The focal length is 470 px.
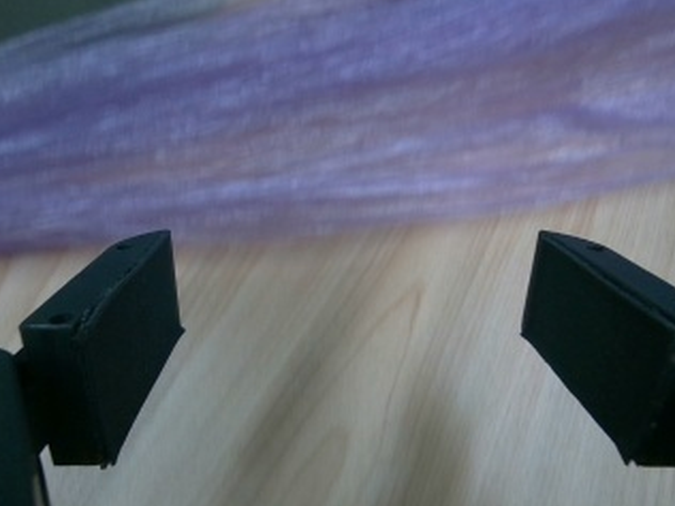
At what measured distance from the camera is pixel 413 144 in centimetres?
18.0

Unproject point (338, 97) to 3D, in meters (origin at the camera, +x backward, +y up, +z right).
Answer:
(-0.194, 0.065, 0.000)

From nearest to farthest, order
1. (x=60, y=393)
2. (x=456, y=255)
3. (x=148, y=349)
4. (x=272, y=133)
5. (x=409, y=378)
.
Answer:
(x=60, y=393) → (x=148, y=349) → (x=409, y=378) → (x=456, y=255) → (x=272, y=133)

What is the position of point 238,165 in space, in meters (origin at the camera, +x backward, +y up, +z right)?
(-0.173, 0.033, -0.038)

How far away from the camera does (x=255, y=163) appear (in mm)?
174

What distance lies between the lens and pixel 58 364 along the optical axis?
0.213 feet

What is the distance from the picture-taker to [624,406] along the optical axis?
7.6 cm

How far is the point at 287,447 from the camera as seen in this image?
0.124 metres

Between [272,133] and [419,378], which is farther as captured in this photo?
[272,133]

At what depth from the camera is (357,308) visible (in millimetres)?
145

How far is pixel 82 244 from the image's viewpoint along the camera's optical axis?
153 mm

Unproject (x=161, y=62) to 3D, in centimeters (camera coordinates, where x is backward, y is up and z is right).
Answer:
(-20.4, 8.5, -7.9)

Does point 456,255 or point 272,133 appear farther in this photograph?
point 272,133

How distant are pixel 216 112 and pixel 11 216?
8.5 cm

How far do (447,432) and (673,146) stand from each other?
14.5 cm

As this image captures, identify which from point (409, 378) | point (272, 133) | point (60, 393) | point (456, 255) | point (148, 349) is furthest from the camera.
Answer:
point (272, 133)

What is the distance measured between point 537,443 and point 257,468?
2.95 inches

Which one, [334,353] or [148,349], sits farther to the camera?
[334,353]

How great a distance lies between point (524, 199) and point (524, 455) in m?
0.086

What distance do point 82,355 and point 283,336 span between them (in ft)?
0.255

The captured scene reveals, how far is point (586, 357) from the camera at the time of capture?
84 mm

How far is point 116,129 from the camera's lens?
182 mm
